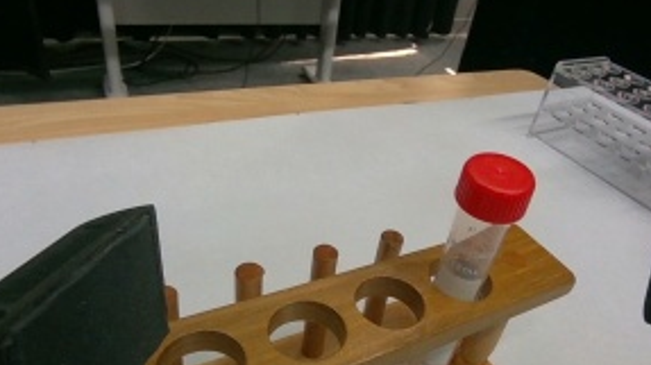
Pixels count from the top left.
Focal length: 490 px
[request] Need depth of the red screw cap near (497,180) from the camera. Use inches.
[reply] 5.4 inches
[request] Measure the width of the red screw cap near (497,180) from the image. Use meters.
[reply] 0.020 meters
